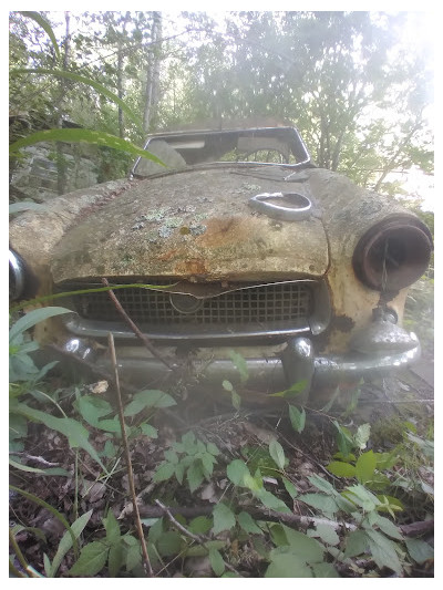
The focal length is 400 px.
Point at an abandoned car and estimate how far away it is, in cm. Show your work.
Position in the image: (226, 269)
Edge pixels: (10, 256), (415, 279)
Size in pixels = sqrt((415 - 10)^2 + (279 - 256)^2) = 406 px
True size: about 116.3 cm
Distance = focal length * true size / size in pixels = 400 * 116.3 / 406 = 114.6 cm
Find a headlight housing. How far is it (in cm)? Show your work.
Position in the image: (393, 254)
Edge pixels: (360, 279), (426, 227)
Size in pixels = sqrt((426 - 360)^2 + (279 - 227)^2) = 84 px
True size: about 22.4 cm
Distance = focal length * true size / size in pixels = 400 * 22.4 / 84 = 106.7 cm
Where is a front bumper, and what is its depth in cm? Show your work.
Position in the image: (257, 368)
Edge pixels: (64, 351), (416, 358)
Size in pixels = sqrt((416 - 64)^2 + (358 - 351)^2) = 352 px
True size: about 94.1 cm
Distance = focal length * true size / size in pixels = 400 * 94.1 / 352 = 106.9 cm
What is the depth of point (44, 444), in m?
0.84
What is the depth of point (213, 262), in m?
1.06
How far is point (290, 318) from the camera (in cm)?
120.1
